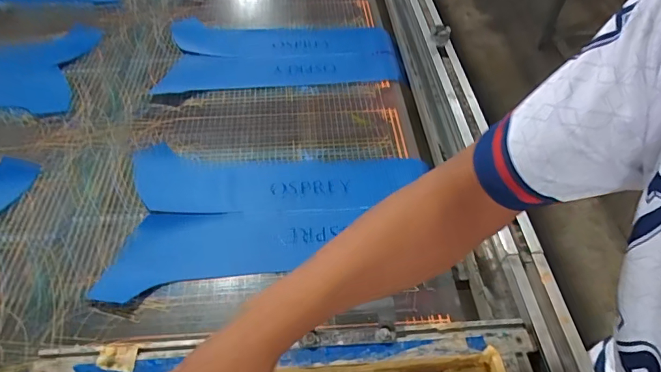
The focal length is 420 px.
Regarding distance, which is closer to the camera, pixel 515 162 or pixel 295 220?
pixel 515 162

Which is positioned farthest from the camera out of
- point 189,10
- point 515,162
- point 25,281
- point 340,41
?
point 189,10

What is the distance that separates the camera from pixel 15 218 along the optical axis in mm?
605

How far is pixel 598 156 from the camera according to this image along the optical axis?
267mm

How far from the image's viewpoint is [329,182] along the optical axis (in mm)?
648

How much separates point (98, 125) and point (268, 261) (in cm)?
41.2

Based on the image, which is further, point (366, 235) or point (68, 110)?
point (68, 110)

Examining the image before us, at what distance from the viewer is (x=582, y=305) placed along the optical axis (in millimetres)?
1248

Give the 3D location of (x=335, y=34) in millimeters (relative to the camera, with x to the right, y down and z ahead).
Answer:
(9, -311, 864)

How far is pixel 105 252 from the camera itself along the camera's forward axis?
0.564 metres

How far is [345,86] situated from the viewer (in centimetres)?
77.4

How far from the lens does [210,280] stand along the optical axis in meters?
0.545

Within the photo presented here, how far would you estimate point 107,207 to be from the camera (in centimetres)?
62.1

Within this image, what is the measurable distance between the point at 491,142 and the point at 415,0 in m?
0.697

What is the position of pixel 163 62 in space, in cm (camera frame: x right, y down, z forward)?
(-33.6, -24.8, 83.9)

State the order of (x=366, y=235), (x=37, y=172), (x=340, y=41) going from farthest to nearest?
(x=340, y=41) > (x=37, y=172) > (x=366, y=235)

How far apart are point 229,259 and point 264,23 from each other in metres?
0.637

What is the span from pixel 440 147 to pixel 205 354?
48.7 centimetres

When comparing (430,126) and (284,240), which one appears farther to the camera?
(430,126)

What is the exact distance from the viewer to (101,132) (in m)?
0.716

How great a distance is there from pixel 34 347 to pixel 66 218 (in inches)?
7.27

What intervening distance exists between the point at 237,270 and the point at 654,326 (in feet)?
1.415

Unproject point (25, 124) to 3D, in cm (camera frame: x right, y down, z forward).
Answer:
(-53.2, -10.7, 72.4)
